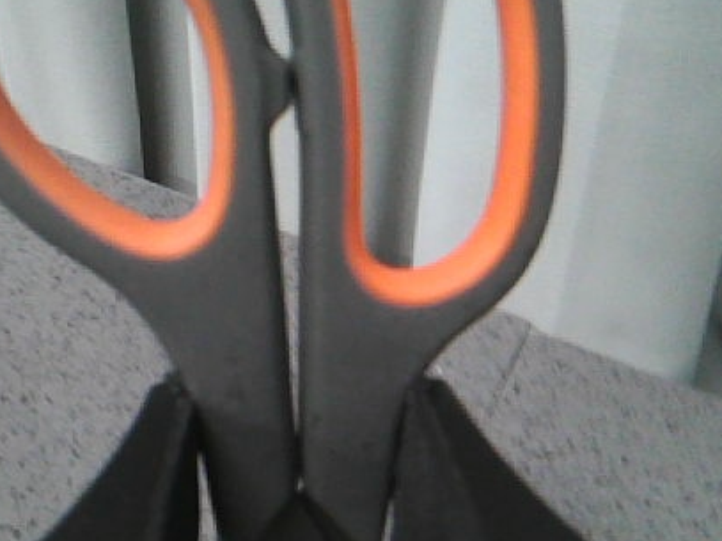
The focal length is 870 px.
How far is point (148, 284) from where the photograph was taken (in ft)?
0.336

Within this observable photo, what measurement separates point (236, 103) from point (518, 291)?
31.0cm

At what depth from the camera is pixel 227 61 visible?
97 millimetres

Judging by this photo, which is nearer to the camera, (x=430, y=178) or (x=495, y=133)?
(x=495, y=133)

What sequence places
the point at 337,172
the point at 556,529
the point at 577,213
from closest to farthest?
the point at 556,529 → the point at 337,172 → the point at 577,213

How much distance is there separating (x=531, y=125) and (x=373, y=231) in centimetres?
32.2

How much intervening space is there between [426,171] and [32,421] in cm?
19.5

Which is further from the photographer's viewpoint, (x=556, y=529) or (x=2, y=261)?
(x=2, y=261)

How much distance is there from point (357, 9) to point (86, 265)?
0.279m

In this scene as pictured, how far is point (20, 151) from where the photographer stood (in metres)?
0.096

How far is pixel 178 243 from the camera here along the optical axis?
3.99 inches

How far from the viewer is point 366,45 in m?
0.369

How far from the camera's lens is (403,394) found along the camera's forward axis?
0.110m

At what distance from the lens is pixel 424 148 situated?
39.3cm

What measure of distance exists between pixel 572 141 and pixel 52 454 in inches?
8.86

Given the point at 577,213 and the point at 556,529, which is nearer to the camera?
the point at 556,529

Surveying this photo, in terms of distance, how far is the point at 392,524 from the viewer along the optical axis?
0.109 m

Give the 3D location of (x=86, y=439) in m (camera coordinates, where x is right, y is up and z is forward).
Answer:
(-0.102, -0.062, 0.321)

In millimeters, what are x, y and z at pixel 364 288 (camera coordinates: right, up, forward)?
(0, -2, 105)

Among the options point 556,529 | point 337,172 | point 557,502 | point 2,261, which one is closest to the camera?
point 556,529

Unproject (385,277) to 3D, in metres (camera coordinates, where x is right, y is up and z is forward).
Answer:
(0.003, -0.001, 0.106)

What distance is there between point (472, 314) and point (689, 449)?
0.891 ft

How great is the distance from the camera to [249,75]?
0.098 meters
